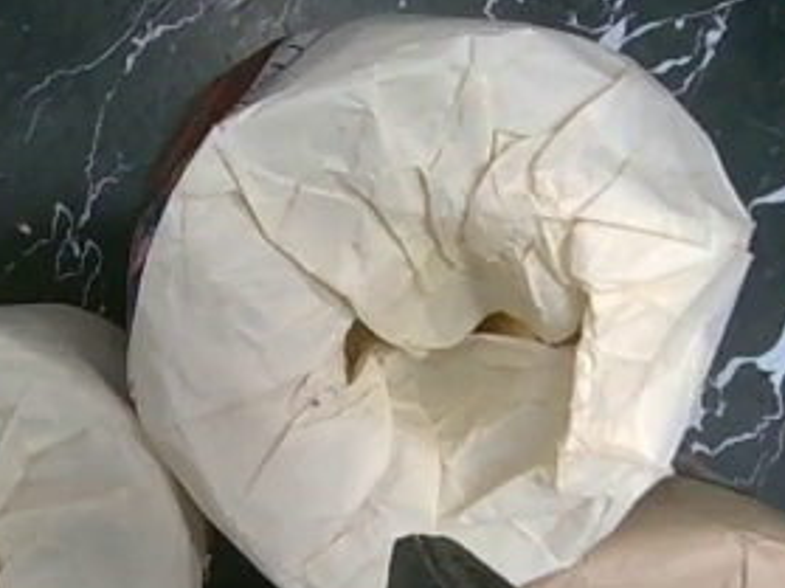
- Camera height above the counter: 32.2 cm
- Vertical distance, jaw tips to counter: 17.9 cm
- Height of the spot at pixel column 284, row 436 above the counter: 11.9 cm
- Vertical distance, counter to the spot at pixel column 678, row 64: 0.0 cm
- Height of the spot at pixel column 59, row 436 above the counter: 11.4 cm
